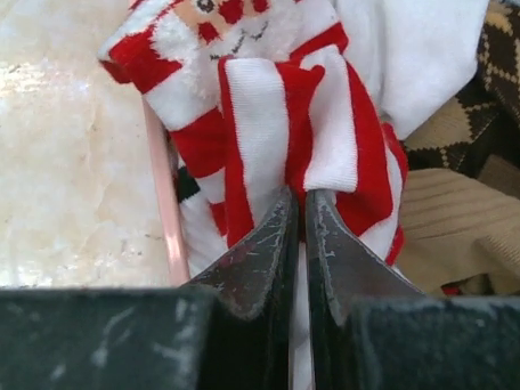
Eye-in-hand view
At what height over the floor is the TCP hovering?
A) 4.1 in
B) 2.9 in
A
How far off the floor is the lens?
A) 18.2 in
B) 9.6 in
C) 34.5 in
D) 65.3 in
B
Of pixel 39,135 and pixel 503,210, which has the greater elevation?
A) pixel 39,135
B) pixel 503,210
B
